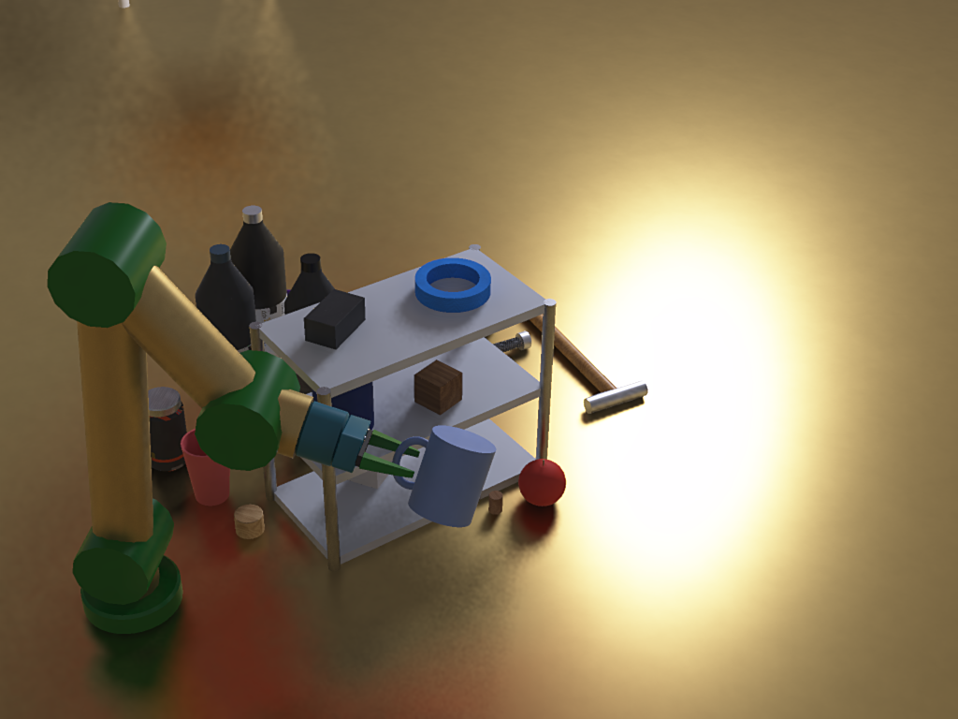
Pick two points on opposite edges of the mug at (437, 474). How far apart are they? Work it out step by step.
True size: about 11.6 cm
Endpoints: (423, 516), (454, 426)
Apparent size = sqrt((454 - 423)^2 + (516 - 426)^2) = 95 px
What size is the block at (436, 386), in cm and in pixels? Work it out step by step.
True size: about 8.0 cm
Endpoints: (413, 375), (461, 398)
Apparent size = sqrt((461 - 413)^2 + (398 - 375)^2) = 53 px
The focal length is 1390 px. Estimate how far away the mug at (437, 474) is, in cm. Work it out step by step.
Depth = focal length * true size / apparent size = 1390 * 11.6 / 95 = 169.7 cm
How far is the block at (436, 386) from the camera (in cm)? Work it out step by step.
Depth = focal length * true size / apparent size = 1390 * 8.0 / 53 = 209.8 cm
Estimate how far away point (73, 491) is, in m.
2.102
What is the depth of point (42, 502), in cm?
208.0
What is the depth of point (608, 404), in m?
2.274
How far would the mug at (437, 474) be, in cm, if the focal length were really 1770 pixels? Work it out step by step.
Depth = focal length * true size / apparent size = 1770 * 11.6 / 95 = 216.1 cm
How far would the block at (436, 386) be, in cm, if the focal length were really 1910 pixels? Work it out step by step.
Depth = focal length * true size / apparent size = 1910 * 8.0 / 53 = 288.3 cm
